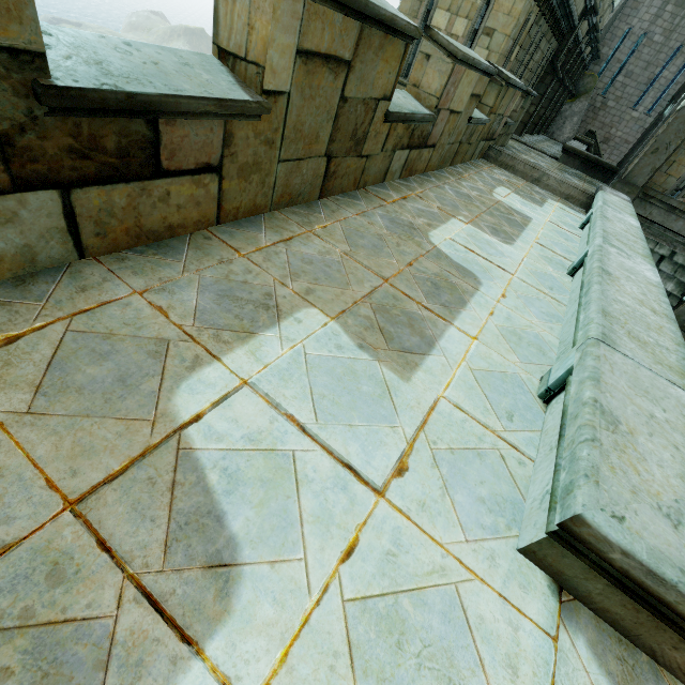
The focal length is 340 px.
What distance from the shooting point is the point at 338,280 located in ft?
10.1

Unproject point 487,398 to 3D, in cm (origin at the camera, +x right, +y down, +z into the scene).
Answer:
(108, 42, 254)

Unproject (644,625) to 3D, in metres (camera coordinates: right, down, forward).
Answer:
(1.38, 1.29, 1.56)

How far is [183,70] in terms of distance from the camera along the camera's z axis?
2361 millimetres

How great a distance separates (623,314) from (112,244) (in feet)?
13.5

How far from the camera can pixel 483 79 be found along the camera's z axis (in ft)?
20.7

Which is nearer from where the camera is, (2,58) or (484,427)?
(2,58)

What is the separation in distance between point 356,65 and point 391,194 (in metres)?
1.94

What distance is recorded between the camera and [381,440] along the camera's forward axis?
1.99m

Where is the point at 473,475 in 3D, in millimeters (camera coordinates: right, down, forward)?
(780, 793, 2037)

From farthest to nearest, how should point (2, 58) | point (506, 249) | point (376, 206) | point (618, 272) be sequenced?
point (506, 249), point (376, 206), point (618, 272), point (2, 58)

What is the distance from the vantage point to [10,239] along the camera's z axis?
191cm

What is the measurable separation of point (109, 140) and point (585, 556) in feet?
10.8

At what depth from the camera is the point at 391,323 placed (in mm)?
2877

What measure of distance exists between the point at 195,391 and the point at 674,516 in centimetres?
232

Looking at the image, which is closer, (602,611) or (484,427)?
(602,611)

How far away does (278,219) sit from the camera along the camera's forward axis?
353 cm

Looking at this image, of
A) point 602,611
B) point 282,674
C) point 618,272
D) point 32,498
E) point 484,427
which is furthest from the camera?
point 618,272

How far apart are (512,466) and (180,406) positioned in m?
2.02

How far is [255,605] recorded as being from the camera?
4.33 ft

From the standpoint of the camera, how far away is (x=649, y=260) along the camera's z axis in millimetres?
4664

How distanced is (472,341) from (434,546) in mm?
1845

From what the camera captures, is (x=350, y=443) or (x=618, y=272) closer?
(x=350, y=443)
